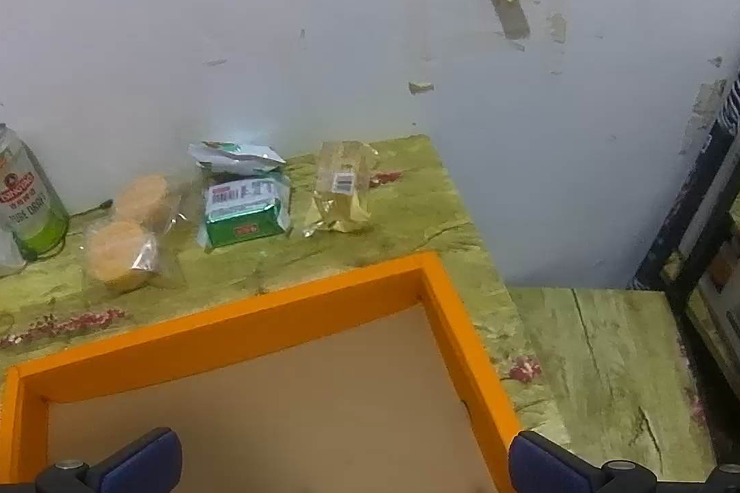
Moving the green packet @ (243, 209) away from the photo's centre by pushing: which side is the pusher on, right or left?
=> right
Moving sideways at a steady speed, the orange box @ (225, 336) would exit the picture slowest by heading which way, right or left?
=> right
